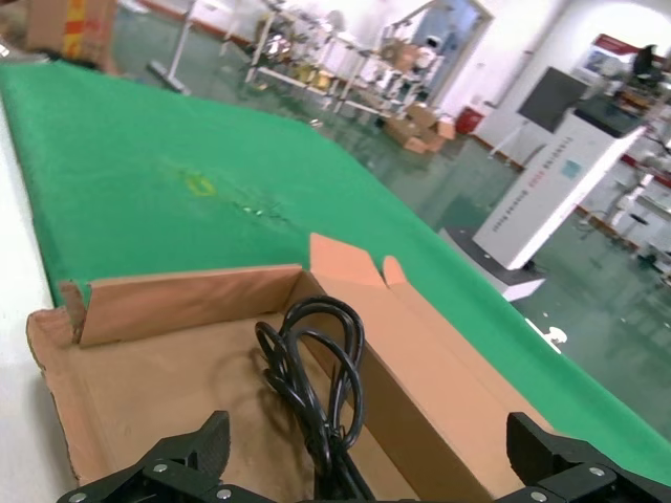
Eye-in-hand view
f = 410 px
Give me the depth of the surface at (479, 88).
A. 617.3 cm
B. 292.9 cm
A
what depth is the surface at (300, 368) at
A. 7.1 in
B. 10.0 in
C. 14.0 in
B
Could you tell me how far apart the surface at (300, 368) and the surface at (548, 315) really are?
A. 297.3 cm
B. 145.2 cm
A
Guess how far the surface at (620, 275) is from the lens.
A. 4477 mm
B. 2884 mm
A
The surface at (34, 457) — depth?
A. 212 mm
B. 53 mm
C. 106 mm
A
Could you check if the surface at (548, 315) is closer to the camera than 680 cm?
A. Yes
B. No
A
